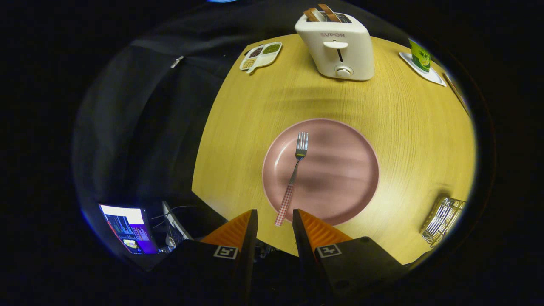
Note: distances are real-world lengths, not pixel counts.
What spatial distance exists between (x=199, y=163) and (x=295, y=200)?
391mm

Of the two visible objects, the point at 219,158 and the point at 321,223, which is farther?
the point at 219,158

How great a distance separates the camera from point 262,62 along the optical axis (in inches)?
13.98

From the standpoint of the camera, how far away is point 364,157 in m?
0.20

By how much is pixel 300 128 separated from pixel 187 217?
44.54 inches

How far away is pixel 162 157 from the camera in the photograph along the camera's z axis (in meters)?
0.68

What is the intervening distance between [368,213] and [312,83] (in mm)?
337

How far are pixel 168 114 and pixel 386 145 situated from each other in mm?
1007

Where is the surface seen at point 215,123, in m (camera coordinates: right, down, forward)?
(-0.211, -0.140, 0.444)

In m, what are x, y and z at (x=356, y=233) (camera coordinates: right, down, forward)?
(0.153, 0.162, 0.191)

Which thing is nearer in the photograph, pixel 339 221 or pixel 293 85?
pixel 339 221

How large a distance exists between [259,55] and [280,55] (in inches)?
3.67

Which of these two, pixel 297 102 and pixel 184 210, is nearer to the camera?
pixel 297 102

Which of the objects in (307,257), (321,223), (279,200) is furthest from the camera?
(279,200)

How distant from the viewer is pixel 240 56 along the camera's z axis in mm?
470

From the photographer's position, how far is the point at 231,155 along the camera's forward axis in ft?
1.24

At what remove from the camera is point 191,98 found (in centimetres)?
69.0

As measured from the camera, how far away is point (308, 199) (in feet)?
0.81

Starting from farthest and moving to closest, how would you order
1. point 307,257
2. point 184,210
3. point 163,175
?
1. point 184,210
2. point 163,175
3. point 307,257

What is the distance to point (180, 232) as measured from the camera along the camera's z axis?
57.0 centimetres

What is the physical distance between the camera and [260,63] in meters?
0.36

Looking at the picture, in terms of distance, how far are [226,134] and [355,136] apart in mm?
347

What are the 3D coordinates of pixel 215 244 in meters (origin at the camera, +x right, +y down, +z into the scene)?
(-0.042, 0.069, 0.073)
